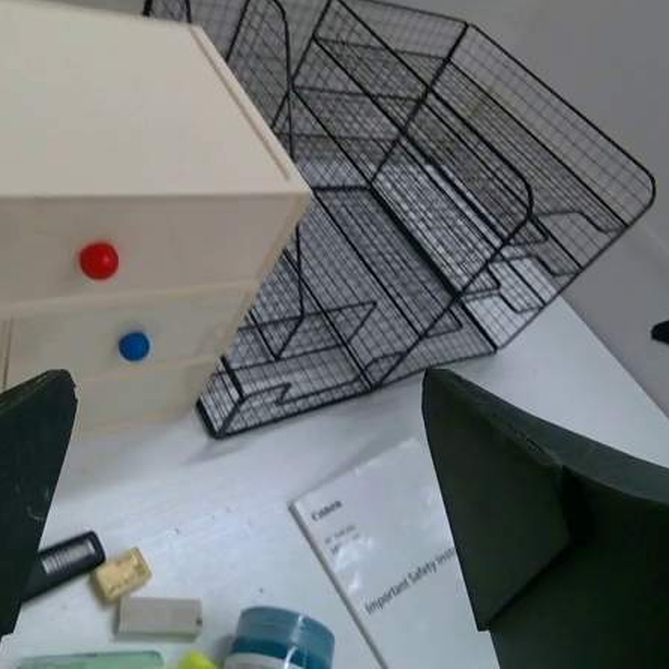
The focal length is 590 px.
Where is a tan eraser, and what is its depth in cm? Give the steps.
Location: (123, 572)
Edge pixels: (98, 587), (146, 563)
Size in the image = sqrt((146 - 98)**2 + (587 - 563)**2) = 54 px
Physical size ~ 3.3 cm
Depth = focal length * physical size / size in the image = 590 * 3.3 / 54 = 36.1 cm
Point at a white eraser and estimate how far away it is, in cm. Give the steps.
Location: (144, 615)
Edge pixels: (119, 615), (202, 618)
Size in the image = sqrt((202 - 119)**2 + (618 - 615)**2) = 83 px
Physical size ~ 5.3 cm
Depth = focal length * physical size / size in the image = 590 * 5.3 / 83 = 37.7 cm
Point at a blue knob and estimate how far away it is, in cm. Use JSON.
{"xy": [134, 345], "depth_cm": 35.8}
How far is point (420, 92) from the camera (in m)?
0.79
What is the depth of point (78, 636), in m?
0.36
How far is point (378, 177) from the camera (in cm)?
85.9
